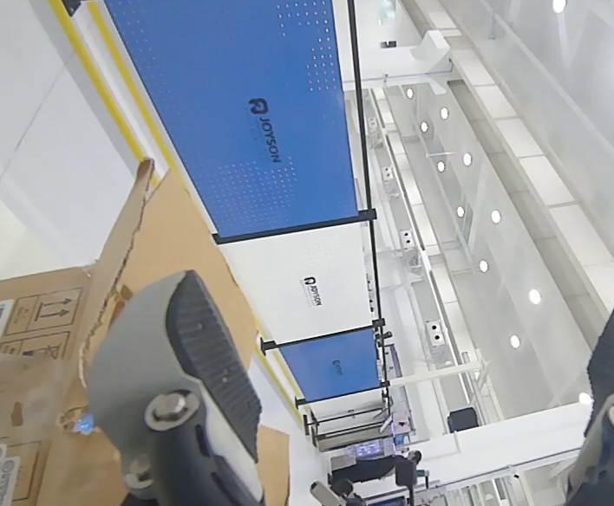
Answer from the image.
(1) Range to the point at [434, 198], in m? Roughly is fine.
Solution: 8.0
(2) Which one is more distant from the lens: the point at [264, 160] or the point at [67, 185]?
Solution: point at [264, 160]
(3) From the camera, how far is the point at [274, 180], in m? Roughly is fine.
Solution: 2.6
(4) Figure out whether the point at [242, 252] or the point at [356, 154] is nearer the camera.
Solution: point at [356, 154]
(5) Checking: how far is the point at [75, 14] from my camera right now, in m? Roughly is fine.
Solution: 1.9
